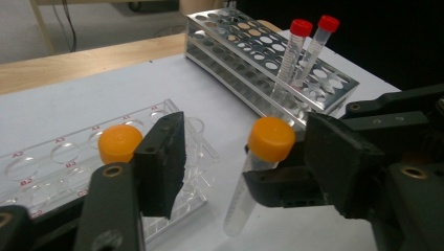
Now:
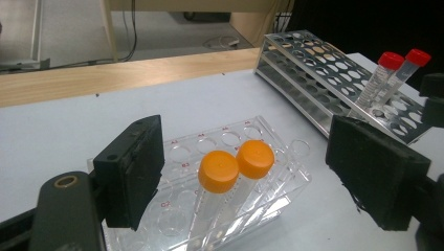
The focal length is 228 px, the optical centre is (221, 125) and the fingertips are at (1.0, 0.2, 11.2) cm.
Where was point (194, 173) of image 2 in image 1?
[81, 172]
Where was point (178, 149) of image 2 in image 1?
[64, 147]
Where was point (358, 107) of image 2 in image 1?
[280, 79]
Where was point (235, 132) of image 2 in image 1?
[137, 119]
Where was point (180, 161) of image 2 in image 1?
[65, 161]
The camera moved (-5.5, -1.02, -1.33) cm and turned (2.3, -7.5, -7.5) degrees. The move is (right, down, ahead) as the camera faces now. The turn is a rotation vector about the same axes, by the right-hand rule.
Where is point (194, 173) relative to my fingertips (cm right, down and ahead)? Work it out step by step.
In image 1: (81, 172)
Lens distortion: small
With the camera's turn undone = (81, 172) rotated by (-2.3, 7.5, 7.5) degrees = (113, 162)
Disparity in x = 113 - 194 = -81 px
Pixels from centre = 113 - 221 = -108 px
Depth = (focal length * move right - pixels from centre * move ahead) / disparity = (228 * (-5.5) - (-108) * (-1.33)) / (-81) = (-1254 - 143.64) / (-81) = -1397.64 / (-81) = 17.3 cm
Right of the camera = (x - centre x) * depth / focal length = (194 - 221) * 17.3 / 228 = -2.0 cm
Down from the camera = (y - centre y) * depth / focal length = (173 - 125) * 17.3 / 228 = 3.6 cm
Offset = (right, down, depth) - fingertips = (-2.0, 3.6, 17.3) - (1.0, 0.2, 11.2) = (-3.0, 3.4, 6.1) cm
Is that point where the fingertips would close? no
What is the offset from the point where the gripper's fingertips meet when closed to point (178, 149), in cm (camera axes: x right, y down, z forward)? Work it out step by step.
In image 1: (64, 147)
Lens distortion: small
With the camera's turn undone = (64, 147) rotated by (-2.3, 7.5, 7.5) degrees = (102, 137)
Disparity in x = 102 - 178 = -76 px
Pixels from centre = 102 - 221 = -119 px
Depth = (focal length * move right - pixels from centre * move ahead) / disparity = (228 * (-5.5) - (-119) * (-1.33)) / (-76) = (-1254 - 158.27) / (-76) = -1412.27 / (-76) = 18.6 cm
Right of the camera = (x - centre x) * depth / focal length = (178 - 221) * 18.6 / 228 = -3.5 cm
Down from the camera = (y - centre y) * depth / focal length = (149 - 125) * 18.6 / 228 = 2.0 cm
Offset = (right, down, depth) - fingertips = (-3.5, 2.0, 18.6) - (1.0, 0.2, 11.2) = (-4.5, 1.8, 7.4) cm
Is that point where the fingertips would close? no
